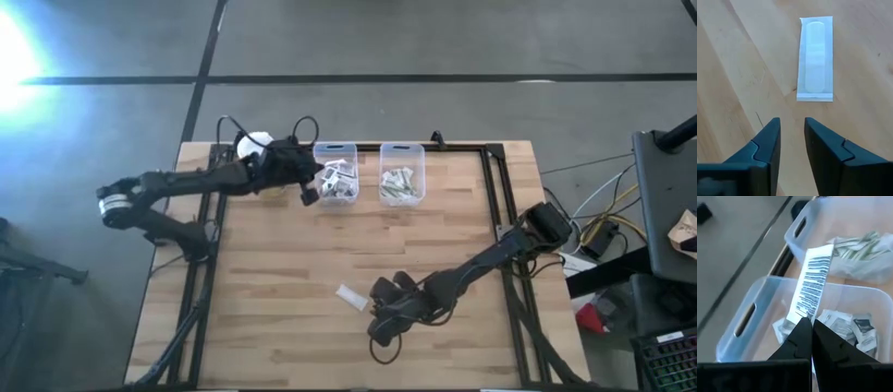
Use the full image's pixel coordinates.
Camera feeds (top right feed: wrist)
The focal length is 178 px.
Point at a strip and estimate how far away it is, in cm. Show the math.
Position in the image: (815, 59)
Endpoints: (798, 59), (832, 59)
Span in pixels = 832 - 798 = 34 px
Actual span ≈ 3.4 cm
Distance from the camera = focal length · actual span / span in pixels = 178 · 3.4 / 34 = 17.8 cm
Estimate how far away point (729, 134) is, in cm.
19.1
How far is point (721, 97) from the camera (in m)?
0.202
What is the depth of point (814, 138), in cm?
8.7
